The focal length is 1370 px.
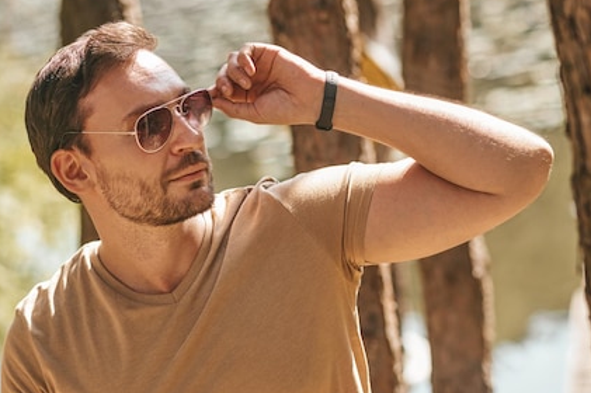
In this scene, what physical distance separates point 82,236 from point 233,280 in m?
1.61

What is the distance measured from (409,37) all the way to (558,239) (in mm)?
5042

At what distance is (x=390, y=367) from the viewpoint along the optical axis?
3508mm

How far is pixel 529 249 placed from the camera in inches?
358

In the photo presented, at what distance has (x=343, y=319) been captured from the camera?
208 cm

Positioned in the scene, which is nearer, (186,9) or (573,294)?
(573,294)

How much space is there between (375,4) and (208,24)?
9.27 meters

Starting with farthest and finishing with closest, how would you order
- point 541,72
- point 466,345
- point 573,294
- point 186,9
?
1. point 186,9
2. point 541,72
3. point 573,294
4. point 466,345

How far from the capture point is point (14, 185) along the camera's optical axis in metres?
8.14

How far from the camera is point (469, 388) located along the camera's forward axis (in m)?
4.45

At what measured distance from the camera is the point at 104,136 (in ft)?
6.94

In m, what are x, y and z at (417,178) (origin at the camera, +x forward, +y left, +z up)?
(2.01, -0.18, 0.03)

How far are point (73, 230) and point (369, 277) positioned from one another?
192 inches

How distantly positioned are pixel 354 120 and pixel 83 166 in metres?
0.44

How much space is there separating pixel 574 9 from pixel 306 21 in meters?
1.54

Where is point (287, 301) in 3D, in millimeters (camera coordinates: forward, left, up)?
(2067, 13, -158)

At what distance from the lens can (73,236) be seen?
804 centimetres

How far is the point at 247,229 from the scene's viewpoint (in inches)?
83.1

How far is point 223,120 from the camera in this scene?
12.4 m

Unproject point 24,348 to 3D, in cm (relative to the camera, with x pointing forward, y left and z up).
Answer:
(211, 42, -24)

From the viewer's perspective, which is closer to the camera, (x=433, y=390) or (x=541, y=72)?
(x=433, y=390)

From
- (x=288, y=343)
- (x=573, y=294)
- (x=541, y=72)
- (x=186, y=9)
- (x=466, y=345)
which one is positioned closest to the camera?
(x=288, y=343)
